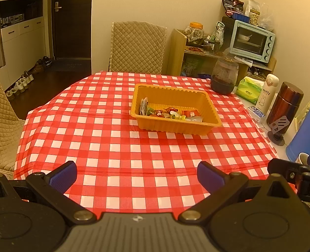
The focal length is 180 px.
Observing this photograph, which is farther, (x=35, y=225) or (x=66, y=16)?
(x=66, y=16)

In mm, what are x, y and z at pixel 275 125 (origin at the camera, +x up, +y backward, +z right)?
(-4, -607, 473)

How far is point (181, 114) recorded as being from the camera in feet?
2.151

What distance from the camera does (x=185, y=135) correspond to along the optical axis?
0.571m

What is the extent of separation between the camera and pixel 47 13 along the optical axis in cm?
233.7

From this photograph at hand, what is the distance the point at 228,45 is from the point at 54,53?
3.032m

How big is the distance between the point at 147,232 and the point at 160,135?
50.0 cm

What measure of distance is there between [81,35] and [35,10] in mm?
984

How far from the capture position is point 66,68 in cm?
268.3

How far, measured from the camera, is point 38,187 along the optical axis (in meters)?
0.073

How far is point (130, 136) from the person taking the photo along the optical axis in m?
0.531

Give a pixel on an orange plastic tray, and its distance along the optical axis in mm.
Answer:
(212,122), 570 mm

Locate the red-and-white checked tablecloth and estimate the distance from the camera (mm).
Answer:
(105,144), 490 mm

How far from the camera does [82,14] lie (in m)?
2.549

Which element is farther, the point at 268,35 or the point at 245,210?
the point at 268,35

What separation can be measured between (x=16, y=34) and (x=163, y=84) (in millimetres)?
2332

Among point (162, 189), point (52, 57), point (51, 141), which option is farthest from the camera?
point (52, 57)

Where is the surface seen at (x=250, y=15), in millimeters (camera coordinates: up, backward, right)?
(919, -1209, 845)

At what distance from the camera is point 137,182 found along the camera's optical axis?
41.1 cm
